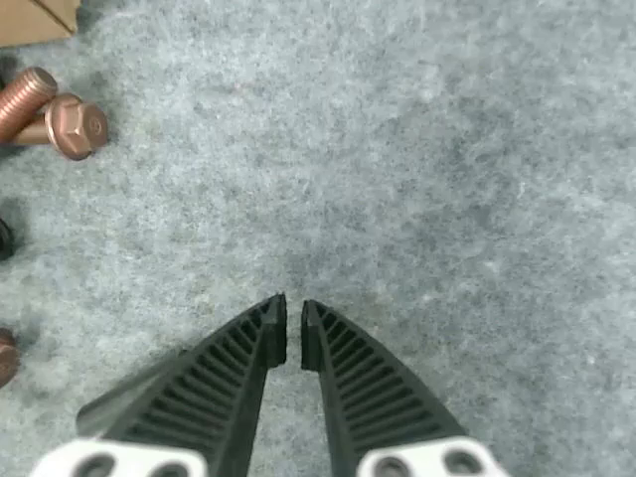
1. How far does the camera sit from point column 587, row 120 (centimetres)? A rough figure will do.
approx. 14 cm
2. What is the distance between point column 49, row 352 and point column 191, row 114, measured point to point (centimetres)? A rough figure will do.
approx. 9 cm
3. At what distance from the camera does point column 39, row 375 appear (centimetres)? A rough figure will do.
approx. 14 cm
4. please estimate depth for point column 49, row 352
Give it in centimetres. A rough figure will do.
approx. 14 cm
5. Depth reading at point column 191, row 114 (centimetres)? A rough figure will do.
approx. 15 cm
